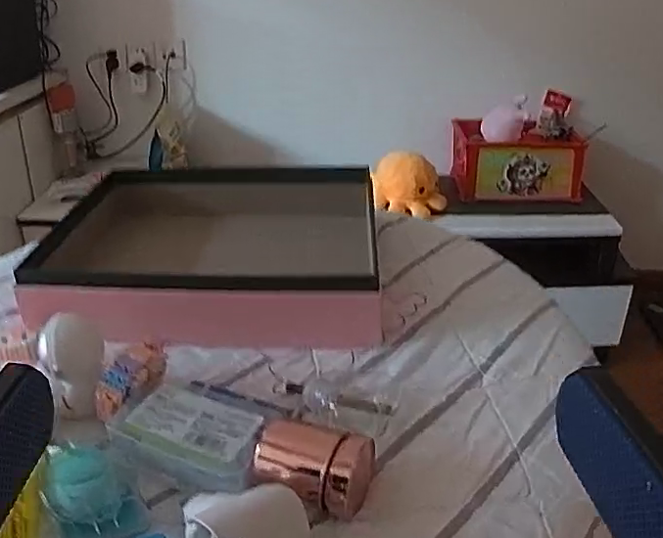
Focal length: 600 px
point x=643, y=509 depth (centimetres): 8.1
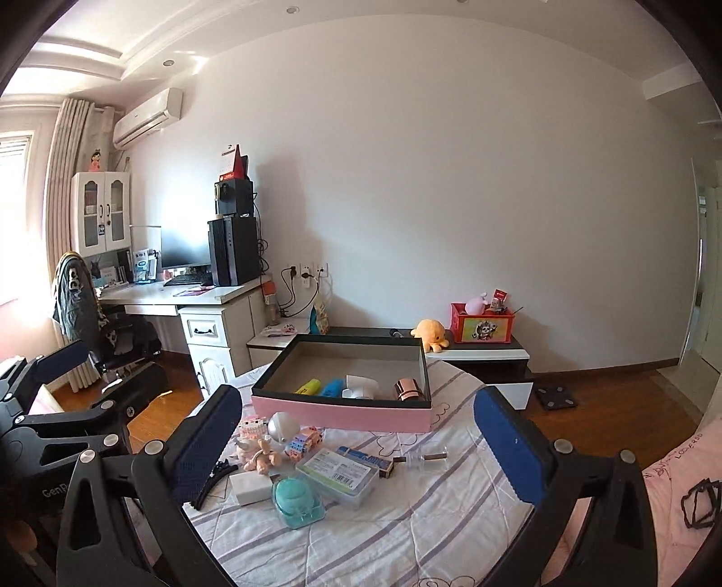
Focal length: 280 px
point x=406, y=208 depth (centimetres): 145.6
